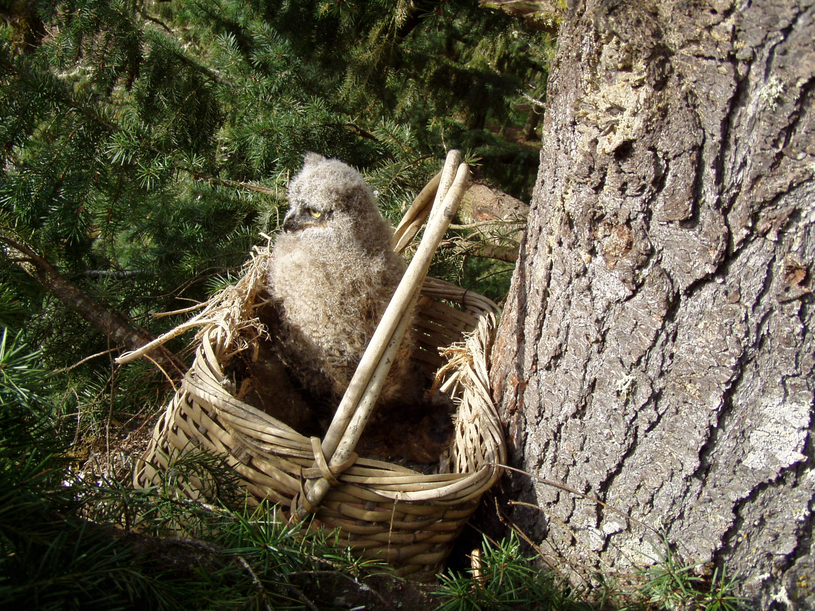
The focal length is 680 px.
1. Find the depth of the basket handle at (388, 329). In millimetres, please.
567mm
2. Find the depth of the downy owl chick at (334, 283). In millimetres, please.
751mm
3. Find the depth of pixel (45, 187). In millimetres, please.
792mm
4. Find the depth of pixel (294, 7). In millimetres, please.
1029mm
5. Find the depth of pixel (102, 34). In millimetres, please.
941mm
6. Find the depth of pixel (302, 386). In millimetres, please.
832mm
